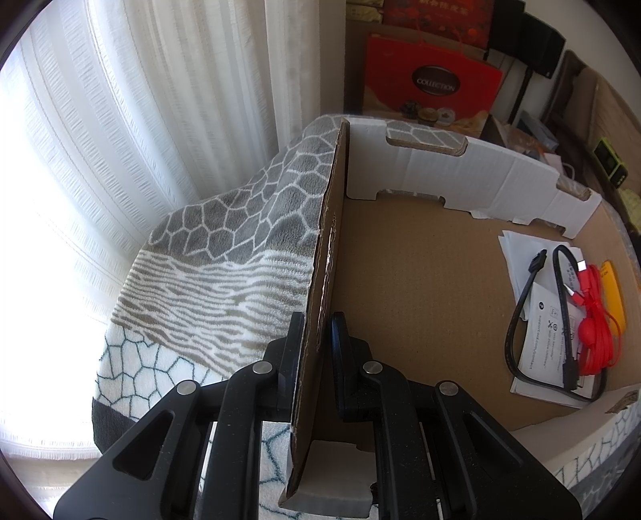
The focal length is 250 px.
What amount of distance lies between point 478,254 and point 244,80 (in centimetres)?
27.6

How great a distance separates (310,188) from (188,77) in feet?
0.589

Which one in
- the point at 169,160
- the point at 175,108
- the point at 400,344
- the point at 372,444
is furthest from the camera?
the point at 169,160

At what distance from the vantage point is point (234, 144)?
0.275 metres

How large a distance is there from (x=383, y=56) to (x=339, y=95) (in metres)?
0.150

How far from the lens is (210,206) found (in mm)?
252

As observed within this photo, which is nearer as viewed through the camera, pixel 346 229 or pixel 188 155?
pixel 346 229

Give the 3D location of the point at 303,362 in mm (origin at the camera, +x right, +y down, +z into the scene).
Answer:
(-5, 35, 77)

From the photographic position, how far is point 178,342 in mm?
182

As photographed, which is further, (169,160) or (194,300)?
(169,160)

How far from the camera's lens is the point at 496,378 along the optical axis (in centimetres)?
10.6

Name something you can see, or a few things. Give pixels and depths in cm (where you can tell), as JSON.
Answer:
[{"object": "red cable", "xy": [596, 331]}, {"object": "open cardboard box", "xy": [404, 288], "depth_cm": 14.0}, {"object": "black cable", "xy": [511, 333]}]

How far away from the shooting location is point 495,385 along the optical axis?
104 millimetres

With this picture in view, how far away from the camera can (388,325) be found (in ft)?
0.424

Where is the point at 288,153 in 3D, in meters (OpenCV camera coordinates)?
(-0.033, -0.113, 0.248)

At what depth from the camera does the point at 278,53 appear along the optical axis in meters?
0.181

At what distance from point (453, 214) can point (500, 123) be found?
64.4 cm

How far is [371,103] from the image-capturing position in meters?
0.490
